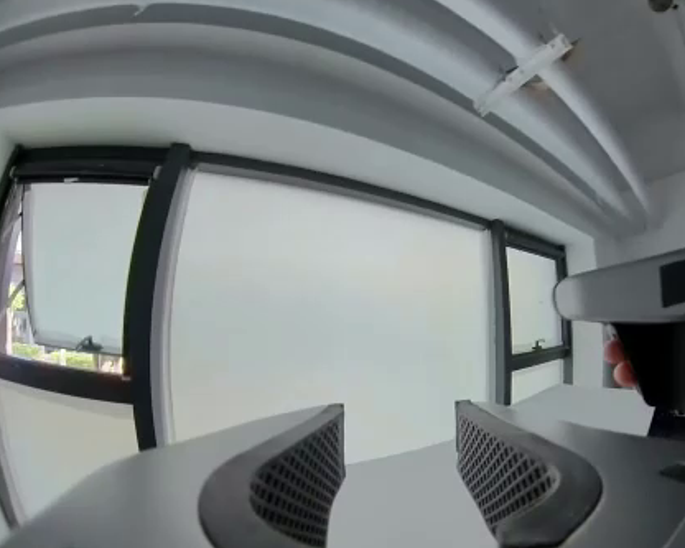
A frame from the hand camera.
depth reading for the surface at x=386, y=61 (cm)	71.5
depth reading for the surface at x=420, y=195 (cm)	113.0
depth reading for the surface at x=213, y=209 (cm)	94.1
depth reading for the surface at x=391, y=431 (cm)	99.5
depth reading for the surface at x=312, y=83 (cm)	76.5
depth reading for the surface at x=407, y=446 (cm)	100.1
